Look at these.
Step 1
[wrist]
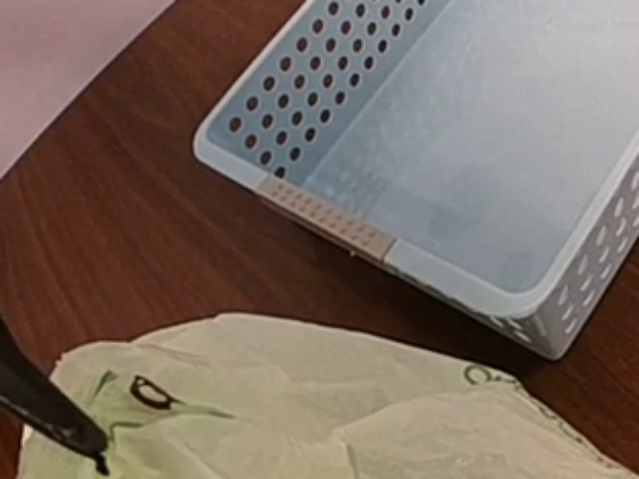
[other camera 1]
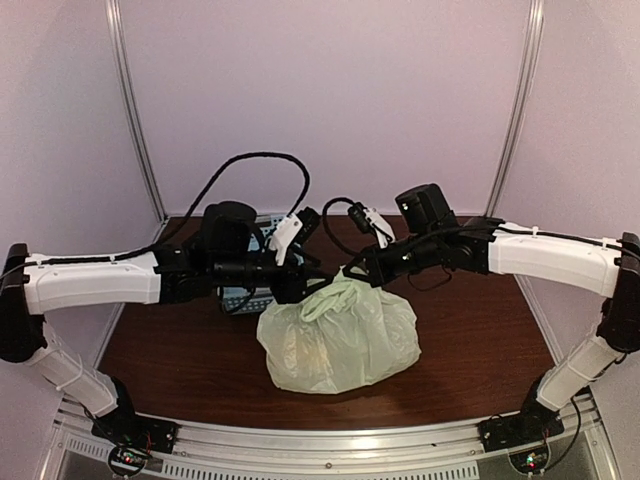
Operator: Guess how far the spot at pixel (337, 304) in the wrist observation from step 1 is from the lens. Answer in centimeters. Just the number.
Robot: 36.6
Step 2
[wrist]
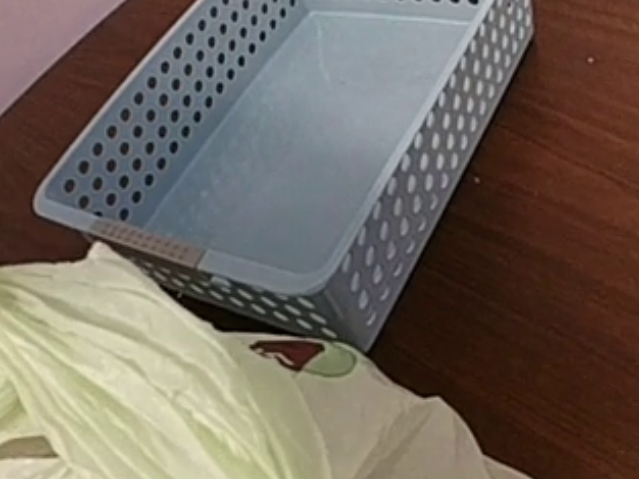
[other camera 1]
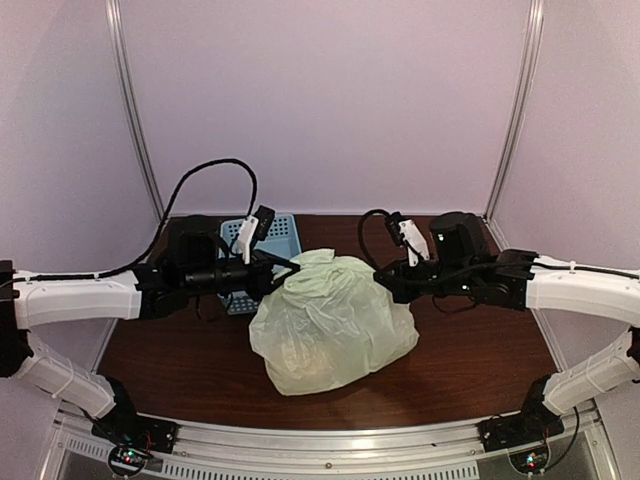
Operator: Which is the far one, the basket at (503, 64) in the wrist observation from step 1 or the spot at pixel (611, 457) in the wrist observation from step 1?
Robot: basket at (503, 64) in the wrist observation from step 1
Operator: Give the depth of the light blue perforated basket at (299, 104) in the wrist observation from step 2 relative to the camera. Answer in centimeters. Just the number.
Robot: 48.3
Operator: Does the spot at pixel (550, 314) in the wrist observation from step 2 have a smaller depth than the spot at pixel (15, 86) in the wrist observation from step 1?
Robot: yes
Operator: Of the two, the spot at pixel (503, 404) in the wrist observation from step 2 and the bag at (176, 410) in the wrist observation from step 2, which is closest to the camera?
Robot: bag at (176, 410) in the wrist observation from step 2
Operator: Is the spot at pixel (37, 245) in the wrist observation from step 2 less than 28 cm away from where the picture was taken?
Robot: no
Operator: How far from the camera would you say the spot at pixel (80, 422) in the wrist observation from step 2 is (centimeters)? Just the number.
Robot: 11.3
